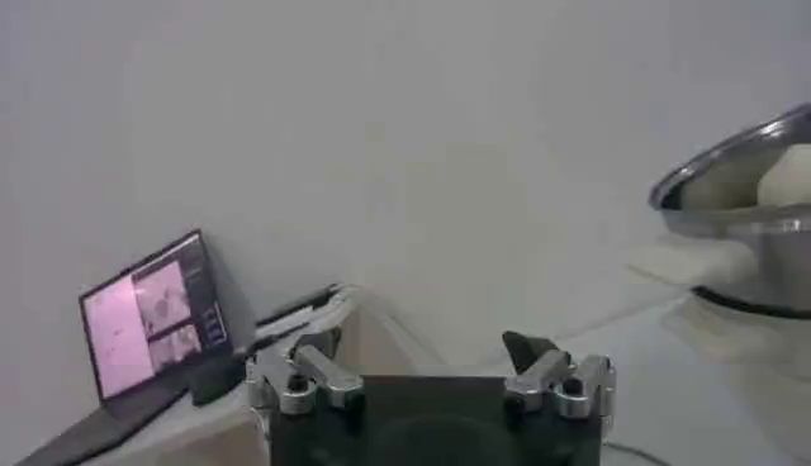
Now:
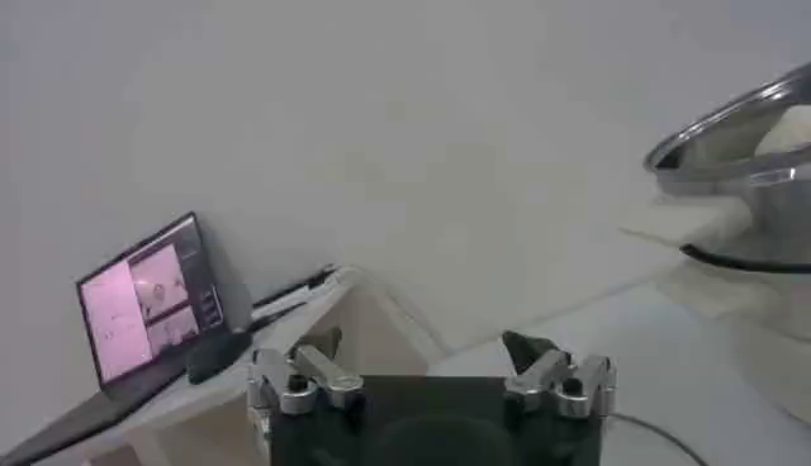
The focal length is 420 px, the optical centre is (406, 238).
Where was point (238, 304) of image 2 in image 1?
[242, 322]
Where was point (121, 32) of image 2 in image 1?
[133, 52]
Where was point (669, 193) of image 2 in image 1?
[675, 231]
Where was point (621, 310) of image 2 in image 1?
[624, 336]
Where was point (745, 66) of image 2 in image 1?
[745, 99]
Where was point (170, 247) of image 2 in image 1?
[174, 264]
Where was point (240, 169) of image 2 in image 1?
[246, 187]
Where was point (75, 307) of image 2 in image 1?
[77, 321]
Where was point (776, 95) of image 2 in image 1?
[775, 133]
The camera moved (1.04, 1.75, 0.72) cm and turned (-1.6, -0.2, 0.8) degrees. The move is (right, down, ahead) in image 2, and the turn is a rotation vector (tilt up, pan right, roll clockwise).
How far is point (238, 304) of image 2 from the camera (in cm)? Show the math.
Match in image 1: (242, 322)
Lens distortion: small
Corrected for the turn = (242, 322) rotated by (1.6, 0.2, -0.8) degrees = (246, 312)
Shift in x = 246 − 238 = 8 px, too small to triangulate
Depth by eye ≈ 83.4 cm
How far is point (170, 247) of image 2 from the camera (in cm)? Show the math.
Match in image 1: (174, 264)
Lens distortion: small
Corrected for the turn = (174, 264) rotated by (1.6, 0.2, -0.8) degrees = (177, 255)
Shift in y = 255 − 247 = 8 px, too small to triangulate
Depth by eye ≈ 84.2 cm
